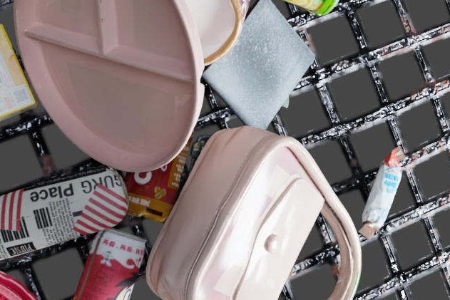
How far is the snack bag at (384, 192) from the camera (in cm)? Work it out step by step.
Opposite edges: (400, 147), (366, 238)
Real span ≈ 10.9 cm
Span in pixels = √((400 - 366)² + (238 - 147)²) = 97 px
Focal length ≈ 650 px
Depth = focal length · real span / span in pixels = 650 · 10.9 / 97 = 73.0 cm
